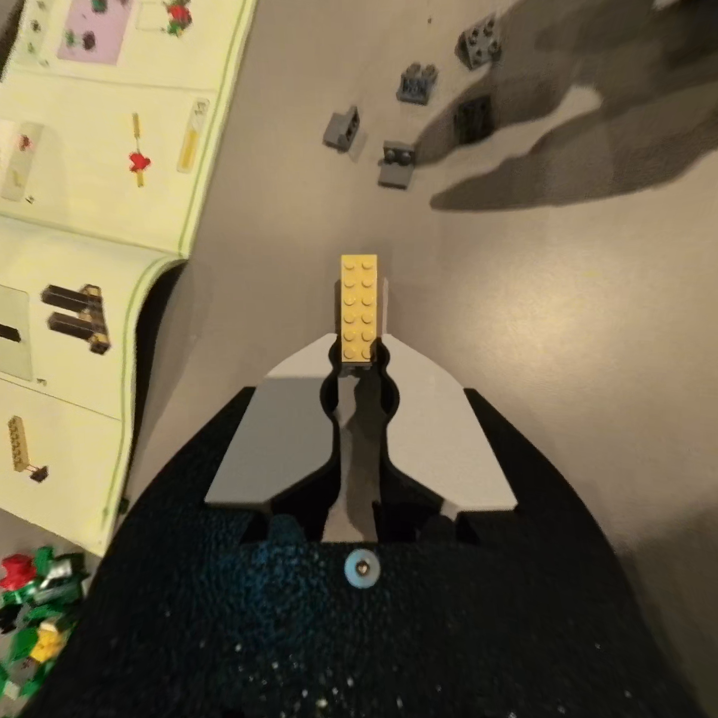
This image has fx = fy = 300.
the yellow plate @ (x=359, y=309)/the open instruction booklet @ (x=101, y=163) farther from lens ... the open instruction booklet
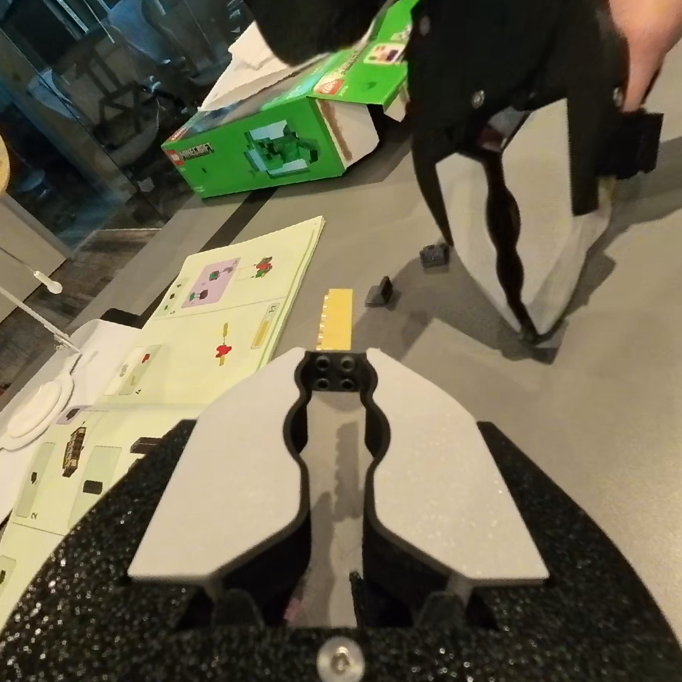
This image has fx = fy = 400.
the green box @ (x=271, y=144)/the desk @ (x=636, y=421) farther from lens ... the green box
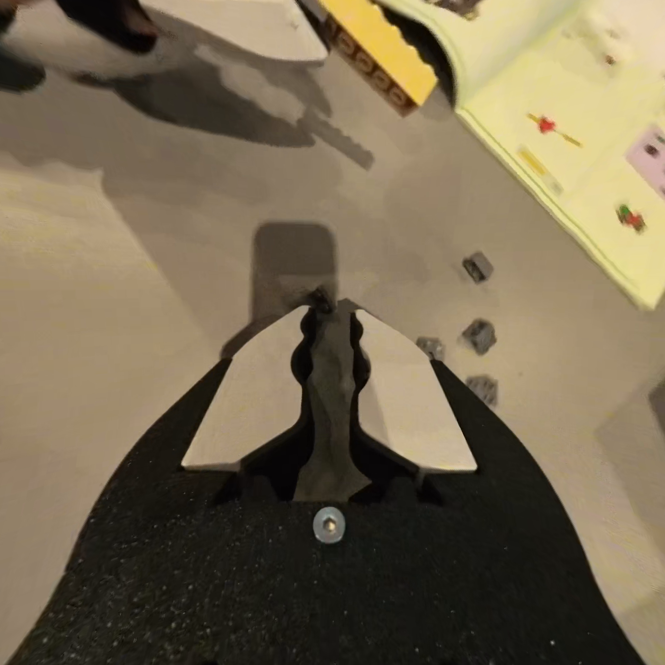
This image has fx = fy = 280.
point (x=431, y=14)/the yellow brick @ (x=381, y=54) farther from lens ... point (x=431, y=14)
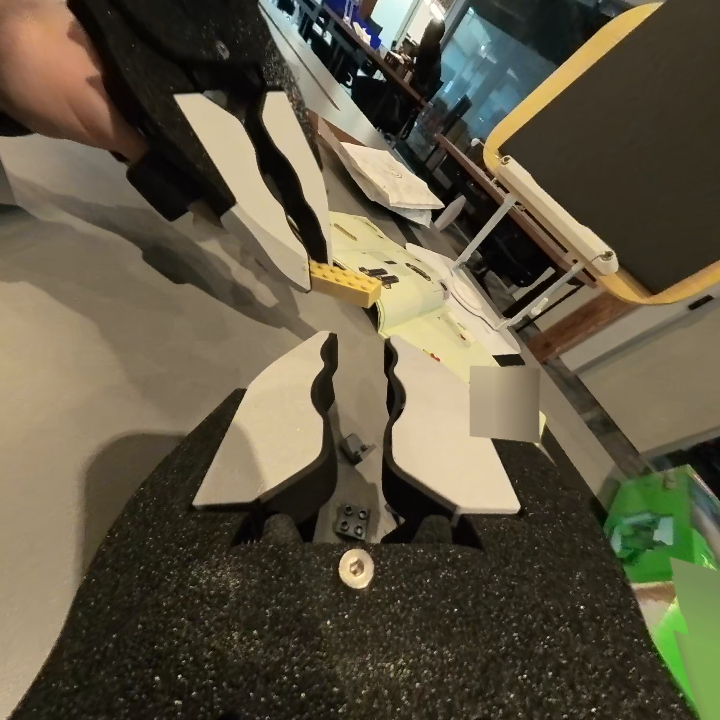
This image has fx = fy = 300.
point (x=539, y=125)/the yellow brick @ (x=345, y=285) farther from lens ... point (x=539, y=125)
